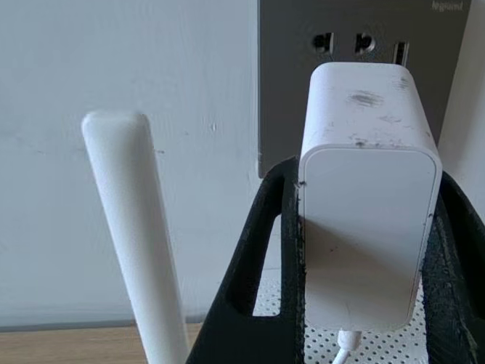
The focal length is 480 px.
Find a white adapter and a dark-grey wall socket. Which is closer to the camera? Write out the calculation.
White adapter: pixel (369, 172), depth ≈ 9.3 cm
Dark-grey wall socket: pixel (412, 16), depth ≈ 19.0 cm
Depths: 9.3 < 19.0
Closer to the camera: white adapter
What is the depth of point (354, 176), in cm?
9.3
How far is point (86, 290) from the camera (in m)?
0.27
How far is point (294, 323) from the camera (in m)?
0.08
